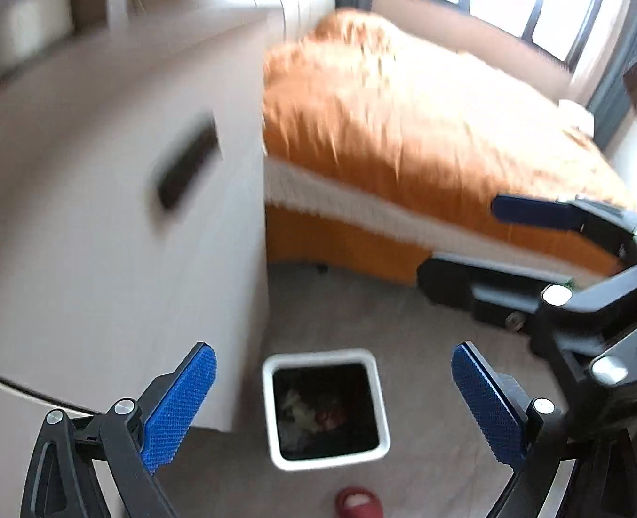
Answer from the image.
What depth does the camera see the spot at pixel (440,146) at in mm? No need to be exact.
Approximately 566 mm.
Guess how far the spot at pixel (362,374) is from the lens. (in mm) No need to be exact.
Approximately 526 mm.
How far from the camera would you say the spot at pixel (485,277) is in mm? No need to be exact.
Approximately 78 mm.
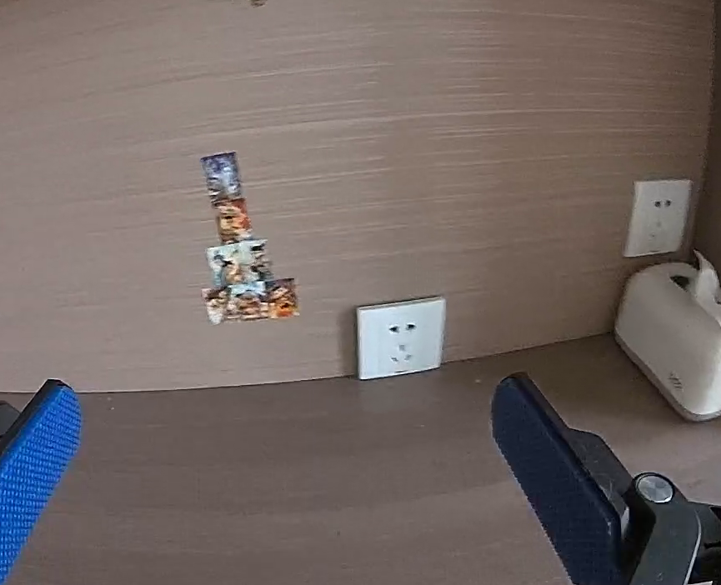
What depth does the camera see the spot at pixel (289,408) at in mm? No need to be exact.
Approximately 490 mm.
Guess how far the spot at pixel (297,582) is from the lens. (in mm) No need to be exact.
Approximately 325 mm.
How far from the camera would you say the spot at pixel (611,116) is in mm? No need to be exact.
Approximately 432 mm.
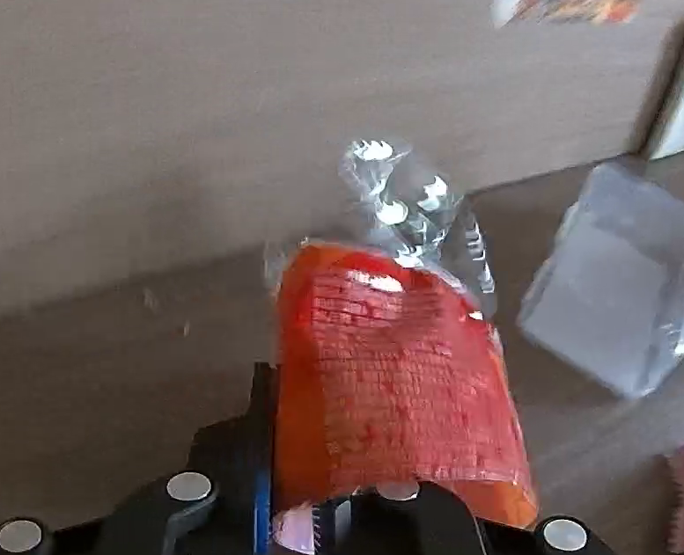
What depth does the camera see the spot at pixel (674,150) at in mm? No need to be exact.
Approximately 273 mm.
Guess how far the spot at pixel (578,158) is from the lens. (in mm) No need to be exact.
Approximately 251 mm.
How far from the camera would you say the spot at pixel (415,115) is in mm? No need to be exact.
Approximately 185 mm.
